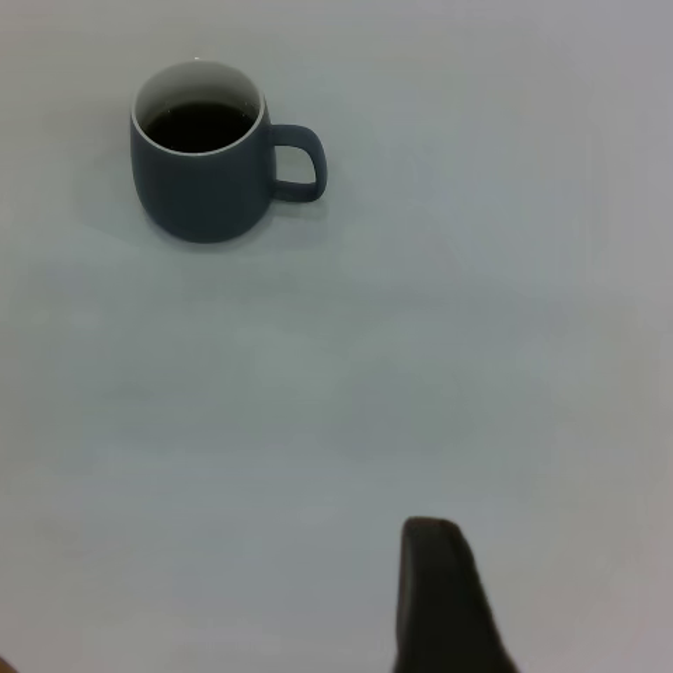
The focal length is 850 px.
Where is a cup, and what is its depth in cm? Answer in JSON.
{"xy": [208, 195], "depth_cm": 54.0}
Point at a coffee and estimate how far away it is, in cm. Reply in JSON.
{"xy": [192, 126], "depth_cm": 58.6}
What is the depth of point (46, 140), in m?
0.628
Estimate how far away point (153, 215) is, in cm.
58.4
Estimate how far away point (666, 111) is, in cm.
64.0
